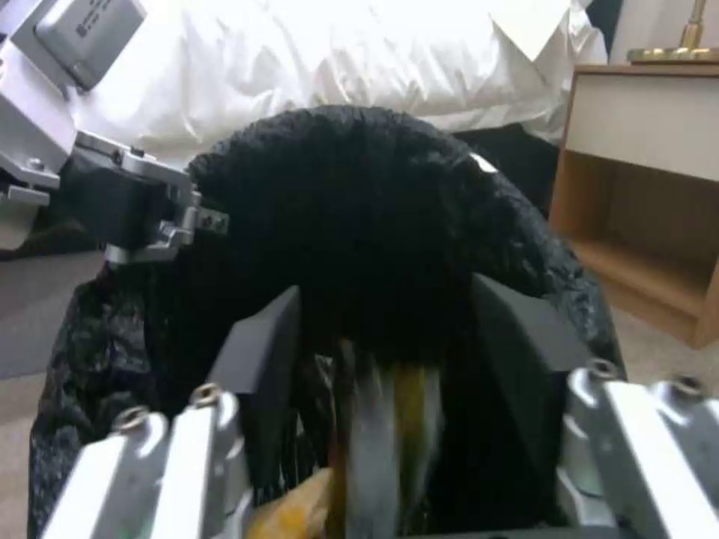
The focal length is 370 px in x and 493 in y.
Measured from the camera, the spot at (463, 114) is 33.5 inches away.
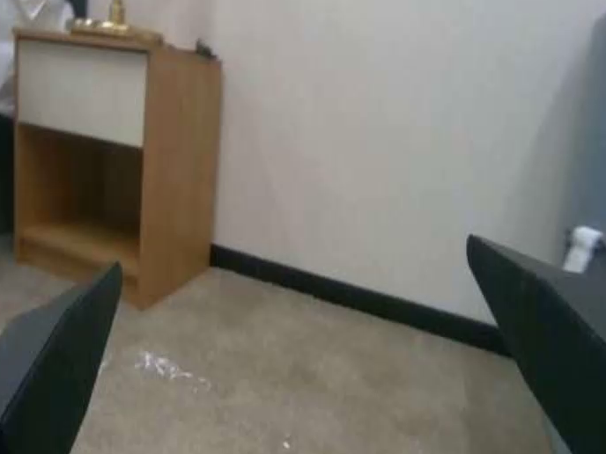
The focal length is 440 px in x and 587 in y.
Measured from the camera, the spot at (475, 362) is 39.4 inches away.
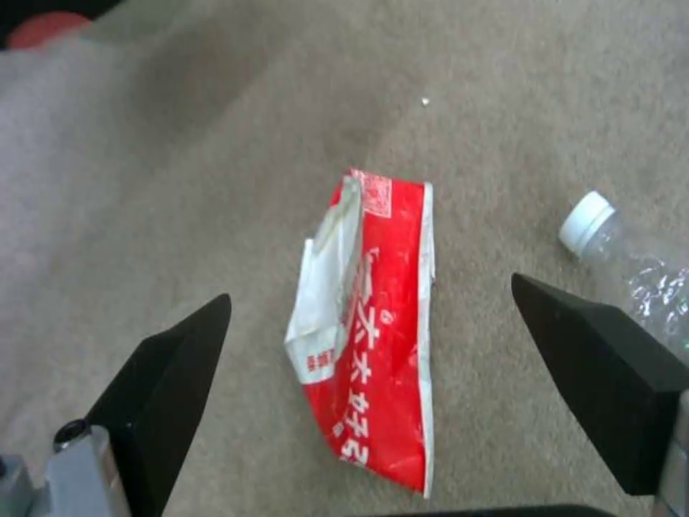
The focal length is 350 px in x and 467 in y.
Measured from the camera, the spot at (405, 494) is 8.3 inches away.
